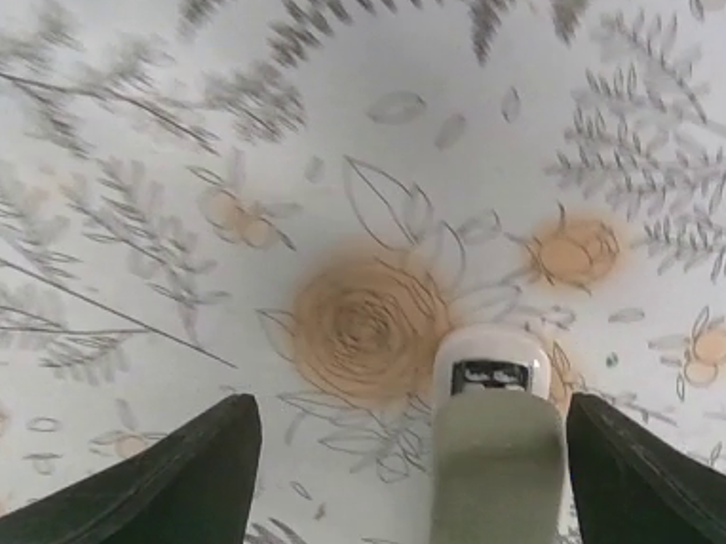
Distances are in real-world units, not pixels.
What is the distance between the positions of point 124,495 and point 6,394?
0.452 feet

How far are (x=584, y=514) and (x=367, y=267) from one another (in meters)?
0.08

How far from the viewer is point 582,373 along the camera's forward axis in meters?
0.19

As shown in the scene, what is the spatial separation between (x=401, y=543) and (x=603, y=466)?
0.11 meters

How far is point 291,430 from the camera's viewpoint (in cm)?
20.6

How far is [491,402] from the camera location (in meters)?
0.15

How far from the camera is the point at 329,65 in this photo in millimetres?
173

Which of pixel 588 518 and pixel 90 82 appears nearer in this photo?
pixel 588 518

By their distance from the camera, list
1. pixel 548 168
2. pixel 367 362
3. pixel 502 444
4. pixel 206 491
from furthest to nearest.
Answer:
pixel 367 362
pixel 548 168
pixel 502 444
pixel 206 491

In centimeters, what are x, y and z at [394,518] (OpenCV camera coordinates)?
(0.9, 7.1, 21.2)

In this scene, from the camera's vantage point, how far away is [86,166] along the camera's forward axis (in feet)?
0.62

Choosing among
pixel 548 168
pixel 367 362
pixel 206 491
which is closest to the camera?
pixel 206 491

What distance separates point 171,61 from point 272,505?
123mm

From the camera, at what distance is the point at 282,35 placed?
17.2 centimetres

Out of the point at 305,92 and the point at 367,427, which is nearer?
the point at 305,92

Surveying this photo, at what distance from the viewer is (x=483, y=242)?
18.3cm

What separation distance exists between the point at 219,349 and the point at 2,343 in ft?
0.20

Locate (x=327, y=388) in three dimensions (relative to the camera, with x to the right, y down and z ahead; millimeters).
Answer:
(-9, 31, 201)

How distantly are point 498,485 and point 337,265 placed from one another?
69mm

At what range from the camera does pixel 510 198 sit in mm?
179

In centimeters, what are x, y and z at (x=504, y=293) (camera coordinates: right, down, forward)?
(3.6, 0.6, 18.6)

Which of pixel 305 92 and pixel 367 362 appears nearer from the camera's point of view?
pixel 305 92

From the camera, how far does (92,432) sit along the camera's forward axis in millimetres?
213
